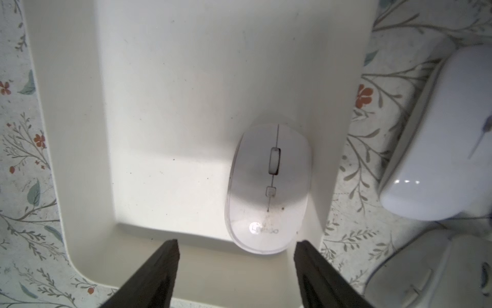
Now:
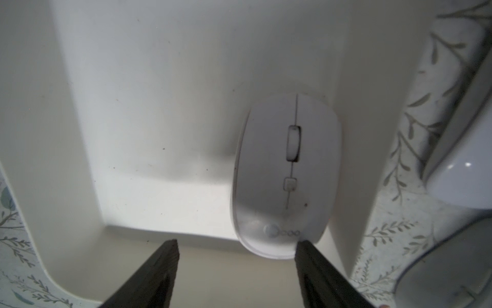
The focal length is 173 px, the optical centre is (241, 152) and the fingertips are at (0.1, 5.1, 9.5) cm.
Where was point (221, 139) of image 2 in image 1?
[220, 154]
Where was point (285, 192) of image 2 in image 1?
[267, 198]
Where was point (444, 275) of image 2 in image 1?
[399, 277]
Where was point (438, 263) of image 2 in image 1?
[395, 267]
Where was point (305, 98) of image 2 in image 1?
[284, 128]
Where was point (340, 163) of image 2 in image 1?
[311, 178]
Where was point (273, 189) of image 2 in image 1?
[258, 195]
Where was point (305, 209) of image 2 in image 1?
[282, 212]
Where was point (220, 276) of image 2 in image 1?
[214, 271]
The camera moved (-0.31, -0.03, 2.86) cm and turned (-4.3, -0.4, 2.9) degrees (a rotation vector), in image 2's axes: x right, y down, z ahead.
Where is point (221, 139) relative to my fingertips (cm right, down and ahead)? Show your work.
Same point in image 1: (220, 154)
Lens distortion: small
Without the rotation = (220, 154) rotated by (4.3, 0.4, -2.9) degrees = (221, 142)
Parallax in y = 142 − 139 = 3 px, too small to triangulate
Depth by eye ≈ 11.3 cm
Right of the camera = (x − centre x) × depth ÷ focal length = (221 − 241) × 11.3 ÷ 173 = -1.3 cm
Down from the camera = (y − centre y) × depth ÷ focal length = (139 − 152) × 11.3 ÷ 173 = -0.8 cm
Offset = (right, down, depth) − fingertips = (-1.3, -0.8, 11.3) − (0.1, 5.1, 9.5) = (-1.4, -5.9, 1.8) cm
Would the fingertips close on that exact spot? no
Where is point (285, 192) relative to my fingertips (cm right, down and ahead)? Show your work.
Same point in image 1: (267, 198)
Lens distortion: small
Without the rotation = (267, 198) rotated by (4.3, 0.4, -2.9) degrees = (270, 183)
Parallax in x = 270 − 285 = -15 px
Pixels from centre = 270 − 241 = 29 px
Depth = (focal length × move right − pixels from centre × move ahead) ÷ parallax = (173 × (-0.31) − 29 × 2.86) ÷ (-15) = (-53.63 − 82.94) ÷ (-15) = -136.57 ÷ (-15) = 9.1 cm
Right of the camera = (x − centre x) × depth ÷ focal length = (285 − 241) × 9.1 ÷ 173 = 2.3 cm
Down from the camera = (y − centre y) × depth ÷ focal length = (192 − 152) × 9.1 ÷ 173 = 2.1 cm
Offset = (right, down, depth) − fingertips = (2.3, 2.1, 9.1) − (0.1, 5.1, 9.5) = (2.2, -3.0, -0.4) cm
Would the fingertips close on that exact spot? no
